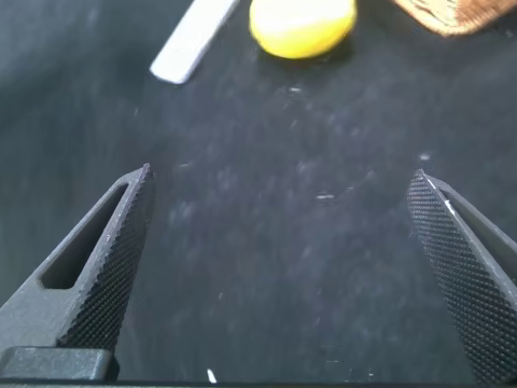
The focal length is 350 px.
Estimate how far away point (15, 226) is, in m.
0.34
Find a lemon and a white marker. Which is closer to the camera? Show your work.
Lemon: pixel (298, 27), depth: about 27.0 cm
White marker: pixel (182, 53), depth: about 34.4 cm
Compare the depths: 27.0 < 34.4
Closer to the camera: lemon
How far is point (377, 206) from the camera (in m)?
0.24
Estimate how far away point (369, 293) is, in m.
0.22
